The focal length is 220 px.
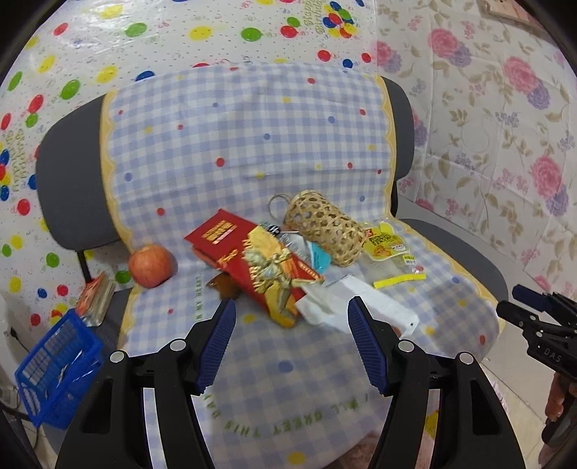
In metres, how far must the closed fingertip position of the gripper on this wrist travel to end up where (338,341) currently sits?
0.131

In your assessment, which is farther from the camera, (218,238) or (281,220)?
(281,220)

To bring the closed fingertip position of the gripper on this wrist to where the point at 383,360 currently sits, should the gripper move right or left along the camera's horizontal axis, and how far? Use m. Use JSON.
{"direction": "right", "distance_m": 0.033}

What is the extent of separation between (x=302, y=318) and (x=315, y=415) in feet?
0.399

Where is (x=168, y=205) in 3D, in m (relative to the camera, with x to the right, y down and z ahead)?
(-0.199, -0.066, 0.319)

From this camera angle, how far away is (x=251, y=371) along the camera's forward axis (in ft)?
0.653

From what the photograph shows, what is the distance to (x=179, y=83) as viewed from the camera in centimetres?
25.7

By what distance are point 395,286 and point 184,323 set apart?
0.305 metres

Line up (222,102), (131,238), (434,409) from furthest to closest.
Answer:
(131,238) > (222,102) > (434,409)

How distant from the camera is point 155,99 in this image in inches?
9.92

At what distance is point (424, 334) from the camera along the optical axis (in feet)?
0.747

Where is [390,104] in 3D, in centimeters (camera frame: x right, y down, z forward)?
(22.7, -32.0, 39.2)

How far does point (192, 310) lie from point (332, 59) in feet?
2.299

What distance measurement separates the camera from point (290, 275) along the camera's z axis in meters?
0.278

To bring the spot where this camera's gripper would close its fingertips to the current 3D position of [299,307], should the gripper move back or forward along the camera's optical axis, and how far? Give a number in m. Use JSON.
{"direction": "forward", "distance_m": 0.126}

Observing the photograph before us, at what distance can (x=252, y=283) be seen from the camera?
10.29 inches

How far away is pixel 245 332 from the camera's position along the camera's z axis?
0.240 metres

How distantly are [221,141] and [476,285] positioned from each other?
48.7 cm

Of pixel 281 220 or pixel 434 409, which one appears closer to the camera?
pixel 434 409

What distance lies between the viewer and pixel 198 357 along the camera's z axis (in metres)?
0.068

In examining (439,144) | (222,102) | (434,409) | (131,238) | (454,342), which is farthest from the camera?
(439,144)

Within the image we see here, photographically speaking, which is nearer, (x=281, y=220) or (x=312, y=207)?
(x=312, y=207)

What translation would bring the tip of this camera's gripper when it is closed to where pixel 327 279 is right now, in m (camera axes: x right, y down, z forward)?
(0.054, 0.014, 0.190)

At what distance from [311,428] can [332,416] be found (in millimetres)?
22

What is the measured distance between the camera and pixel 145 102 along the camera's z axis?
0.248 meters

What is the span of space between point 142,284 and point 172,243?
91 millimetres

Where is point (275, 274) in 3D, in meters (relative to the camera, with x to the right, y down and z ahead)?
(-0.019, 0.036, 0.274)
